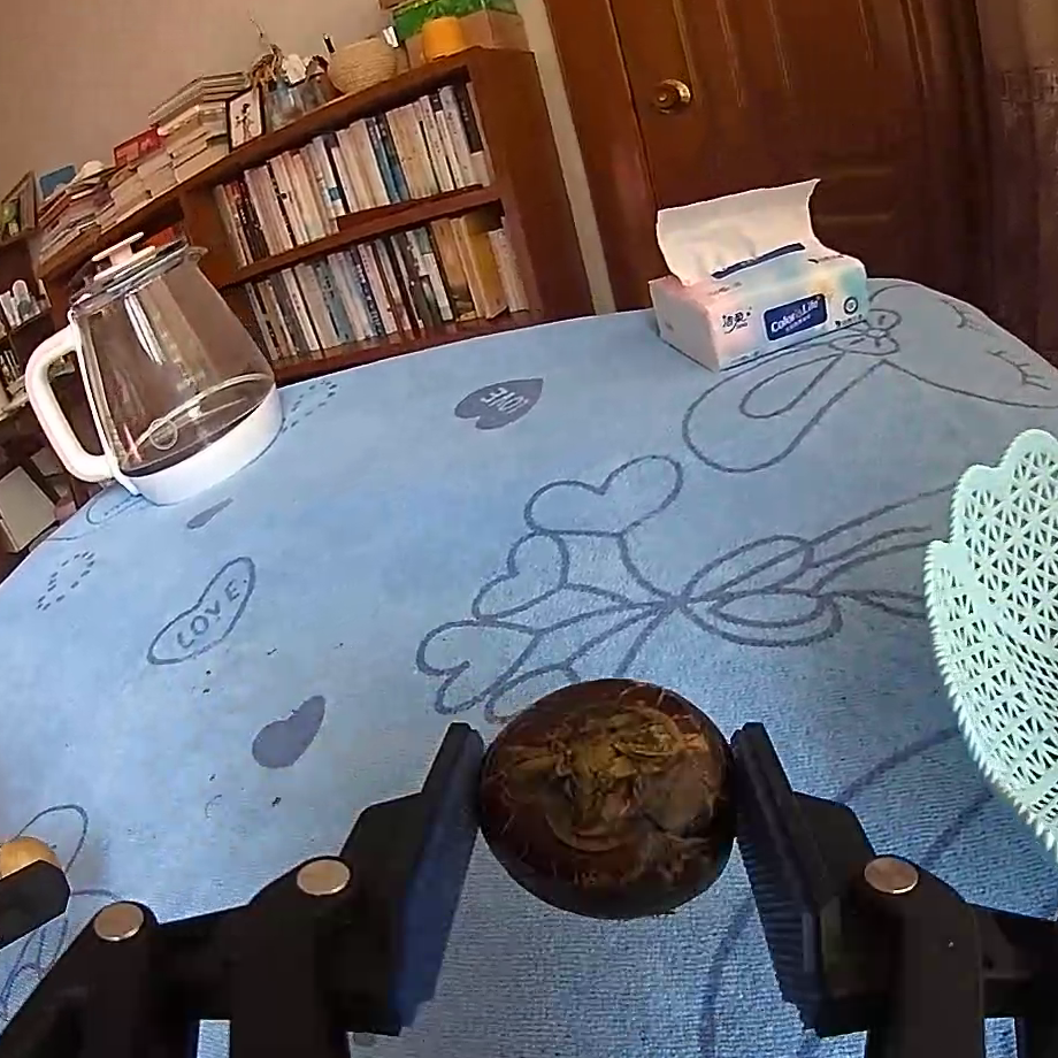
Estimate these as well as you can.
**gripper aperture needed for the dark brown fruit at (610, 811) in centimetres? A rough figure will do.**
The real-world width of the dark brown fruit at (610, 811) is close to 4 centimeters.

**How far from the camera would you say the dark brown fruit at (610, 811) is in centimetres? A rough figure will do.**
The depth at the dark brown fruit at (610, 811) is 10 centimeters.

